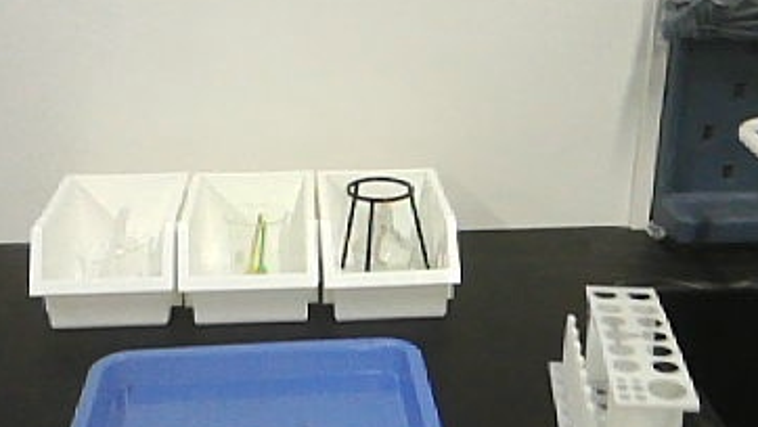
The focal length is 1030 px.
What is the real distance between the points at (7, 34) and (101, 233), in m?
0.276
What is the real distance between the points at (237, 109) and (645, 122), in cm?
54.7
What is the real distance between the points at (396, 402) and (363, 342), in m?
0.101
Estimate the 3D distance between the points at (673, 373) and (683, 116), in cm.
59.8
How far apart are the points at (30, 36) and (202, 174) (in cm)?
27.6
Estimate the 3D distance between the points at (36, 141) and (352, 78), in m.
0.426
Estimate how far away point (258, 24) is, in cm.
131.5
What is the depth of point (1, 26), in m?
1.305
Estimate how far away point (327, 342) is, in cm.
107.5
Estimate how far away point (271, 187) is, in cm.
133.2
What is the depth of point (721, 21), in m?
1.282
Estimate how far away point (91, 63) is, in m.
1.322
